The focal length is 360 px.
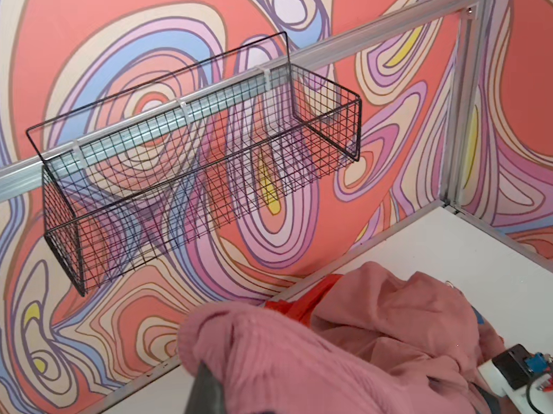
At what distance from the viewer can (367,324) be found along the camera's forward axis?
524mm

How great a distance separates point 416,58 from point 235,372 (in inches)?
29.22

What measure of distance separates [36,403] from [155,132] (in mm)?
507

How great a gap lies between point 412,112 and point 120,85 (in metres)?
0.586

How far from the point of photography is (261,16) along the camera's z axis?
50.3 cm

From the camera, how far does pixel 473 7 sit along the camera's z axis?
27.12 inches

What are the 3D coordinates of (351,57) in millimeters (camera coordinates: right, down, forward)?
(129, -247, 625)

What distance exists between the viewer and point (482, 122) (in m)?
0.802

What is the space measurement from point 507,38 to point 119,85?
2.233 ft

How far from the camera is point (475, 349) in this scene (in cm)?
50.5

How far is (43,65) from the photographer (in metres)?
0.387

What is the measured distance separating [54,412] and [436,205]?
922mm

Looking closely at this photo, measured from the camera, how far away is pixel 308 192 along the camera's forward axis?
0.727m

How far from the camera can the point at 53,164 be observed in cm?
43.3

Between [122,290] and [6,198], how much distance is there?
0.815 ft

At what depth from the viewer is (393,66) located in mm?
684

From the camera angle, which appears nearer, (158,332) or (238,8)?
(238,8)

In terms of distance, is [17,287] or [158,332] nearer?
[17,287]

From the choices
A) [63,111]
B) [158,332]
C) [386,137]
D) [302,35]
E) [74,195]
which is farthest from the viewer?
[386,137]

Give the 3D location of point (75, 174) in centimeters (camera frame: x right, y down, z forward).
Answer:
(-28.1, -4.2, 46.1)

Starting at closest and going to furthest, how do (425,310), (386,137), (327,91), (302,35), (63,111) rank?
1. (63,111)
2. (425,310)
3. (302,35)
4. (327,91)
5. (386,137)

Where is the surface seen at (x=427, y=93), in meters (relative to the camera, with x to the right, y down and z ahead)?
(0.305, -0.223, 0.765)
